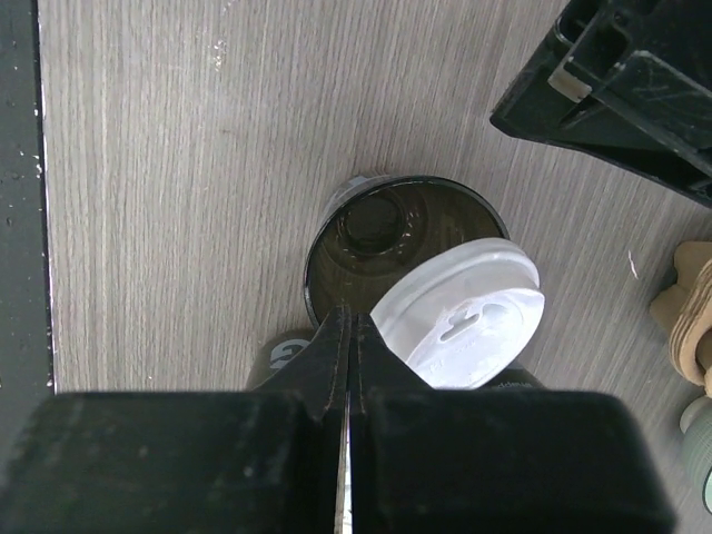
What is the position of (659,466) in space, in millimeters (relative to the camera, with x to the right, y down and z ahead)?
(274, 182, 392)

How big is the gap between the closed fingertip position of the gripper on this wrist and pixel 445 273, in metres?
0.041

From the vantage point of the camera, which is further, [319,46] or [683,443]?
[683,443]

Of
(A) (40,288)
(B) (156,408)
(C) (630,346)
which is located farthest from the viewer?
(C) (630,346)

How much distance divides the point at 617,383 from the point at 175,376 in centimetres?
33.6

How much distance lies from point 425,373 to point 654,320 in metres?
0.251

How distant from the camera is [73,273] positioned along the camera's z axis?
0.828 feet

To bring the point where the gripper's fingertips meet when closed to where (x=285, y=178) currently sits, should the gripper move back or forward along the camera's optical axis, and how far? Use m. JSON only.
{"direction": "forward", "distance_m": 0.100}

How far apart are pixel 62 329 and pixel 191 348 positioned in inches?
3.01

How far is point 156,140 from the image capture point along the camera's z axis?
232mm

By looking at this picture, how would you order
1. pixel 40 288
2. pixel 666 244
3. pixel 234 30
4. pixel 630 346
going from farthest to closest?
pixel 630 346
pixel 666 244
pixel 40 288
pixel 234 30

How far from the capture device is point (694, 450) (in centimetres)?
32.9

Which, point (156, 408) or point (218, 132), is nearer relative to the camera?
point (156, 408)

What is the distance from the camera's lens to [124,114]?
225 mm

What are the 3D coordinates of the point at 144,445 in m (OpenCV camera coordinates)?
(-0.016, 0.013, 0.032)

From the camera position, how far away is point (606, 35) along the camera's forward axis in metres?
0.093

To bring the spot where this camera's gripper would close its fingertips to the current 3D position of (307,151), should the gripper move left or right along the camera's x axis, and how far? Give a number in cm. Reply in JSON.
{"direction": "left", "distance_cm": 2.5}

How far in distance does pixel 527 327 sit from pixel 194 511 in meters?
0.172

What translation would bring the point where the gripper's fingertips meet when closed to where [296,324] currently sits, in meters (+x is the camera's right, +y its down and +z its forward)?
(-0.037, 0.020, 0.136)

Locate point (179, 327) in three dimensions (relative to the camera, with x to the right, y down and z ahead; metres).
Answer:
(-0.113, 0.039, 0.275)

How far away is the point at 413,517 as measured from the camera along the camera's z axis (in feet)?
0.095

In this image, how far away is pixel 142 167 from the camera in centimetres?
23.6

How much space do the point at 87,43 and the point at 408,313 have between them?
203 millimetres

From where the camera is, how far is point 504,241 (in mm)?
170

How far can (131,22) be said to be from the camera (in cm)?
21.1

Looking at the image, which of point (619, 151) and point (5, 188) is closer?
point (619, 151)

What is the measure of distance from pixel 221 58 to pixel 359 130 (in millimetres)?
81
